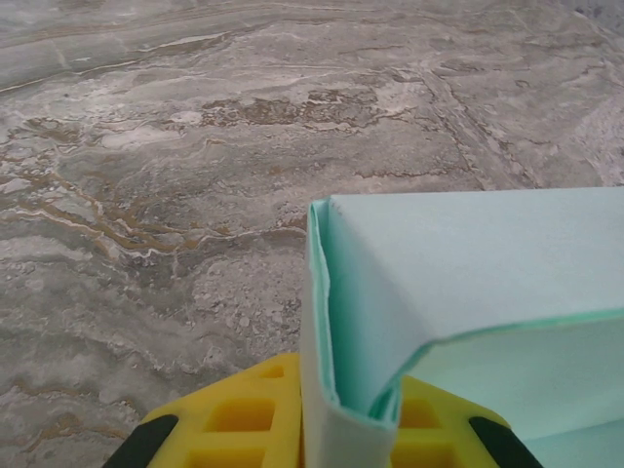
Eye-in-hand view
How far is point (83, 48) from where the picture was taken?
251 millimetres
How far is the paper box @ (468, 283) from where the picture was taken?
68 millimetres
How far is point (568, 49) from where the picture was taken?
377 millimetres
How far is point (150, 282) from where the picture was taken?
155 millimetres
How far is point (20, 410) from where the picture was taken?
120 millimetres
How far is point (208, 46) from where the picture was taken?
276 millimetres
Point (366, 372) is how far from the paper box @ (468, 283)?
24 millimetres
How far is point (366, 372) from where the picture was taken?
66 millimetres
